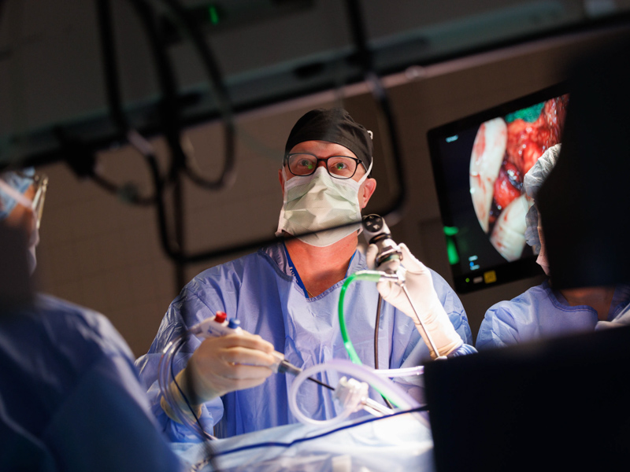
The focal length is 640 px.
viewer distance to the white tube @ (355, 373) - 35.0 inches
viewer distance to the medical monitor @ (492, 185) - 56.6 inches
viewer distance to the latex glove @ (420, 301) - 49.7 inches
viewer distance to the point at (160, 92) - 30.3 inches
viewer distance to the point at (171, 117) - 29.8 inches
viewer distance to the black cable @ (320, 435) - 35.5 inches
